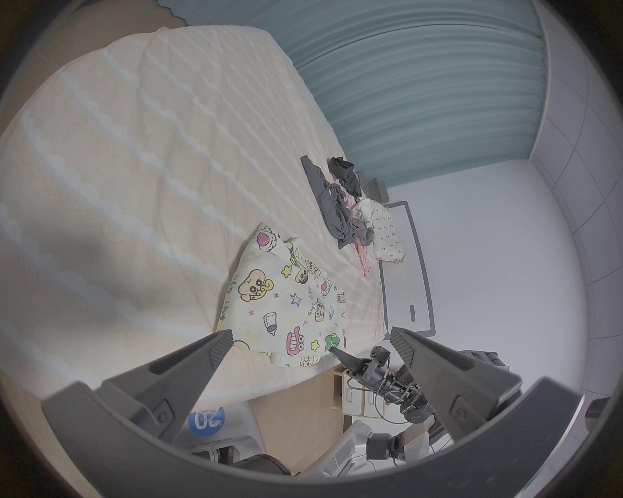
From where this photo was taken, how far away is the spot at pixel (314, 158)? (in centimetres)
approximately 59.9 centimetres
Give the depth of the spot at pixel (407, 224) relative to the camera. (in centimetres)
approximately 167.1 centimetres
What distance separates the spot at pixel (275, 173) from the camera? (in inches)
approximately 14.4 inches
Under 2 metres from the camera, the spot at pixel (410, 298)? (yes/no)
yes
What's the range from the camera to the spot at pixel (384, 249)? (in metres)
approximately 1.454 metres
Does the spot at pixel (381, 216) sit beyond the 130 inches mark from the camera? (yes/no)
no
